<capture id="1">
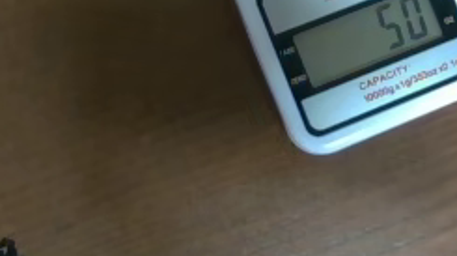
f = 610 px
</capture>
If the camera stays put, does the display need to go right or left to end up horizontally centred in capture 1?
left
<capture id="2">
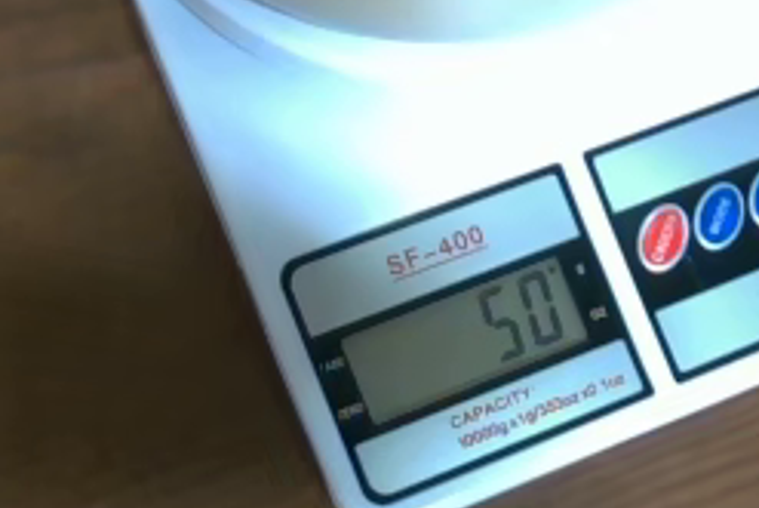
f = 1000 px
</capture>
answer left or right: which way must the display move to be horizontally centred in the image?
left
